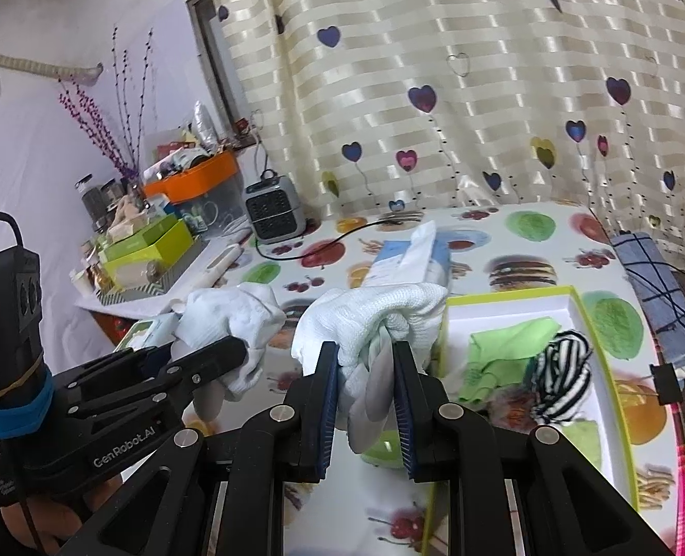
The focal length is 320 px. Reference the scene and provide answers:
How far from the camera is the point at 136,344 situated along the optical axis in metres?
0.383

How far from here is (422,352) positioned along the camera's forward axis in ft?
0.458

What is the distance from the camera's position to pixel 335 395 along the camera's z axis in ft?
0.330

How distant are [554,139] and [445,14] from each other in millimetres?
340

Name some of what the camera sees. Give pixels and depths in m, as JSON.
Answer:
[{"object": "tray", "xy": [577, 309], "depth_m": 0.264}]

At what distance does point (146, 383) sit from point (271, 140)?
676 mm

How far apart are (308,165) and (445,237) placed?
40.2cm

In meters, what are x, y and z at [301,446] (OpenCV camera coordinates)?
(-0.011, 0.041, 0.070)

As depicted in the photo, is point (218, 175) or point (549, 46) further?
point (218, 175)

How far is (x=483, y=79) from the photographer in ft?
1.621

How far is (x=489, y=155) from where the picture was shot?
0.591m

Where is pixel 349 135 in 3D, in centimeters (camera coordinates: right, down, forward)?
(1.4, -31.7, 65.3)

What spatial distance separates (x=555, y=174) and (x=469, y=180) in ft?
0.673

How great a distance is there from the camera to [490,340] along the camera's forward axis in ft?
0.817

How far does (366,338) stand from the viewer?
112 mm

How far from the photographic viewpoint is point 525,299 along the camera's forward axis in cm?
30.3

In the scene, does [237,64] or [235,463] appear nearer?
[235,463]
